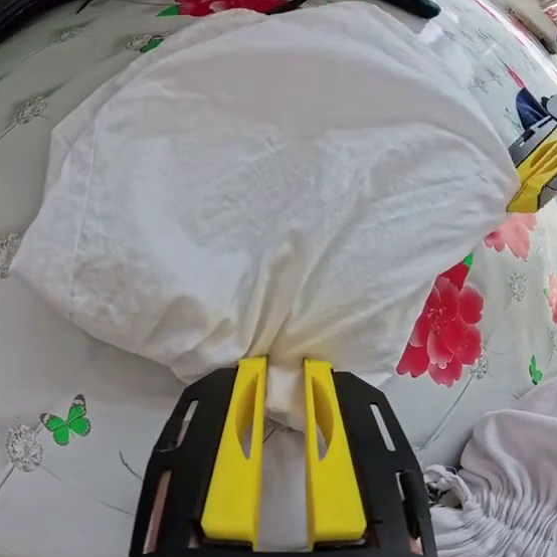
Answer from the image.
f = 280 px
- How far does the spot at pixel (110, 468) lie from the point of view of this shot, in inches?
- Somewhere near 7.3 inches.
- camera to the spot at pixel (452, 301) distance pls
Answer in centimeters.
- 31.6 centimeters, roughly.
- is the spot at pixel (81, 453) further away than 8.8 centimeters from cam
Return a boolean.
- True
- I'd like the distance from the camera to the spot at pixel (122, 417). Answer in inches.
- Around 8.0 inches.
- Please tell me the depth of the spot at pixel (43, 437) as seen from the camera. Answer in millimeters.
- The spot at pixel (43, 437) sits about 179 millimeters away.
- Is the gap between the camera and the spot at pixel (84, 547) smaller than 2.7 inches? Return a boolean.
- False
